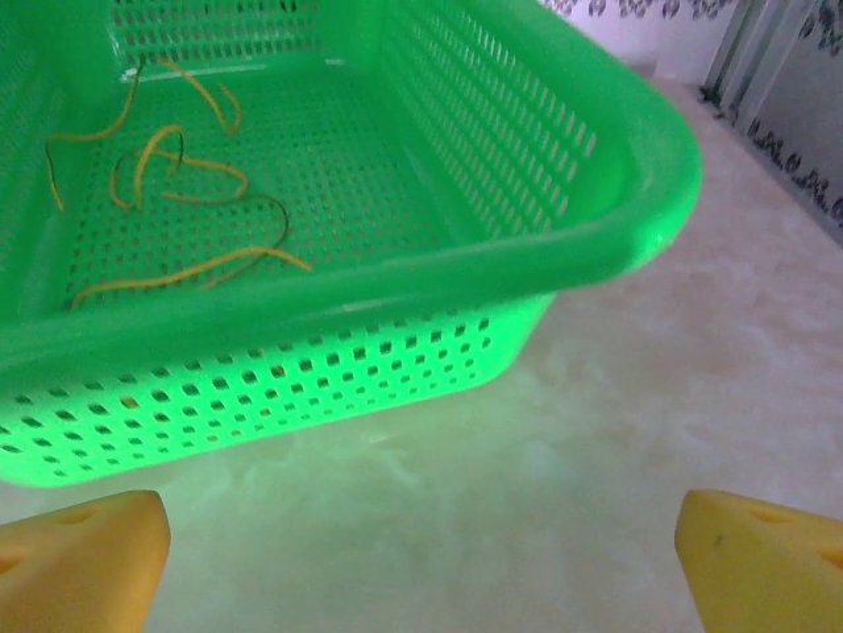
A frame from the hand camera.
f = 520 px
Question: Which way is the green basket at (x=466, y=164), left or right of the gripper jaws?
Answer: For the green basket at (x=466, y=164), it's right.

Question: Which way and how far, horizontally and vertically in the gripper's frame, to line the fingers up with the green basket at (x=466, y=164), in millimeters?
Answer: Move the gripper 21 millimeters to the right and 34 millimeters up.

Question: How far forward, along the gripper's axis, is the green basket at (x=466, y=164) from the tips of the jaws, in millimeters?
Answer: Close to 180 millimeters.

